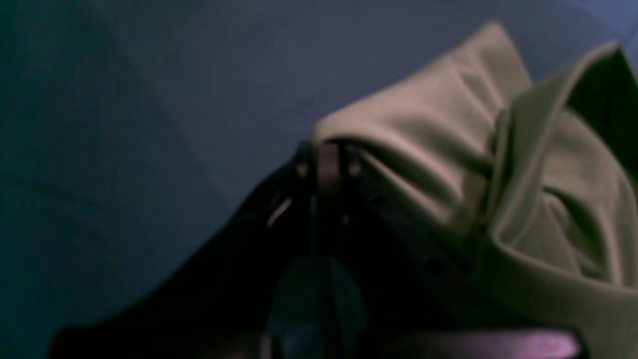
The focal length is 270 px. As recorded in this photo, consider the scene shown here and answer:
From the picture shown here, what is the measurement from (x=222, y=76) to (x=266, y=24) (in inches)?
1.55

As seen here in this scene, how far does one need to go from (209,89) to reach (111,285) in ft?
0.38

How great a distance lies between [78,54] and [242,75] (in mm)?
82

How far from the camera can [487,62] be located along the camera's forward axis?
164 millimetres

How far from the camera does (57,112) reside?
0.443ft

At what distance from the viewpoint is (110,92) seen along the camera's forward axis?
5.49 inches

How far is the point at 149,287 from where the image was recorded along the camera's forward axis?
14.1cm

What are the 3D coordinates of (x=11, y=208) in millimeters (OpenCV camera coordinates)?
(-155, 13, 131)

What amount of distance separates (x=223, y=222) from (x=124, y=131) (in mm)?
69

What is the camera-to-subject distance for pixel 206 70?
14.8cm

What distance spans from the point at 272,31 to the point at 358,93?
0.198 ft

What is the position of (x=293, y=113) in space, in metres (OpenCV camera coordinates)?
(-0.017, -0.039, 0.156)

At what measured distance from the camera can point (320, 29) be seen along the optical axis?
0.16 m

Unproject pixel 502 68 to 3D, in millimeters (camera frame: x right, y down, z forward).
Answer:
(110, -70, 165)

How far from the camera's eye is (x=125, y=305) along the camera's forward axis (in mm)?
139

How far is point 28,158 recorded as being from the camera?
132 millimetres

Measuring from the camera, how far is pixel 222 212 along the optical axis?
0.485 feet

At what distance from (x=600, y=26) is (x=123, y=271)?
348mm
